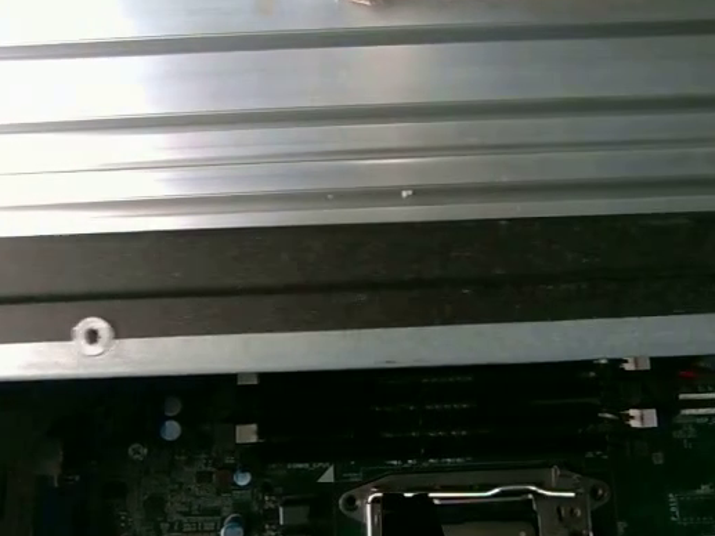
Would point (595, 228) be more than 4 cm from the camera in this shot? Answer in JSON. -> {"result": true}
